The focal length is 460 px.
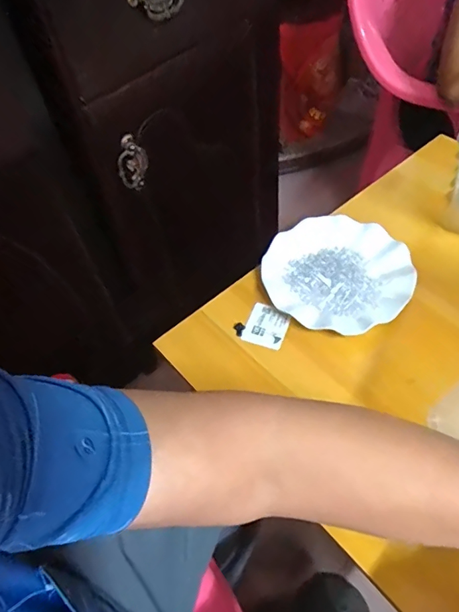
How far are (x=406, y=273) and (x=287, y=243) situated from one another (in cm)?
15.5

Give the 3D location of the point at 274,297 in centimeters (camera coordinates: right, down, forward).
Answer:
(5.6, -1.0, 56.9)

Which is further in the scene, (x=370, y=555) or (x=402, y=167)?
(x=402, y=167)

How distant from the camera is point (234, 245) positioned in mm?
1020

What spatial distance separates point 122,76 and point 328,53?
0.97 meters

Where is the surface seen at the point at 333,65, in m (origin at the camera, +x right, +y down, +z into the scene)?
(0.318, -0.733, 1.395)

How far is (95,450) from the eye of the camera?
8.34 inches

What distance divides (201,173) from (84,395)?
689mm

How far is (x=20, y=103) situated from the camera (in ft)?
1.74

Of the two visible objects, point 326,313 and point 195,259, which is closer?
point 326,313

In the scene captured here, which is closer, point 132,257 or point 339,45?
point 132,257

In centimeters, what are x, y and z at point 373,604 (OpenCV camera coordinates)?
(24.8, 51.3, 78.8)

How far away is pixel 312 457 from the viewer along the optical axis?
0.875ft

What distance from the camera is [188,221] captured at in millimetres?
916

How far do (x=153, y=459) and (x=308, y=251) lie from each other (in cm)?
44.7

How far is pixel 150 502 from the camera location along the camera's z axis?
8.77 inches

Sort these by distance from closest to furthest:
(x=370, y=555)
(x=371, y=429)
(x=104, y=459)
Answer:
1. (x=104, y=459)
2. (x=371, y=429)
3. (x=370, y=555)

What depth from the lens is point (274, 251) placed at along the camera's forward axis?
0.61m

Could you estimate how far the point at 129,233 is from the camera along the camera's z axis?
0.85 m

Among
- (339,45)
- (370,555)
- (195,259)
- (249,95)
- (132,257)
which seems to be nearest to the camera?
(370,555)

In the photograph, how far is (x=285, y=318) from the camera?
0.57 m

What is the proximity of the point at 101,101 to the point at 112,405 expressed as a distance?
50.5 cm

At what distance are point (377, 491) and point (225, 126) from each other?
0.69m
